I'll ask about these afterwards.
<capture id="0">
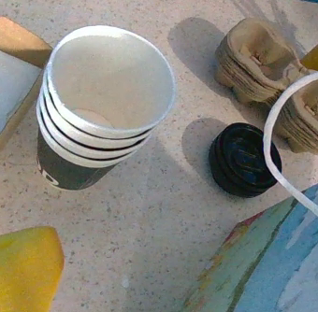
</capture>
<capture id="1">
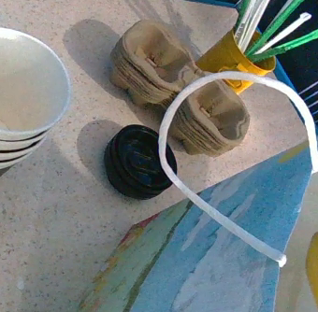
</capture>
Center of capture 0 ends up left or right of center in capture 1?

left

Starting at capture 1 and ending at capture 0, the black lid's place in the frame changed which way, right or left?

right

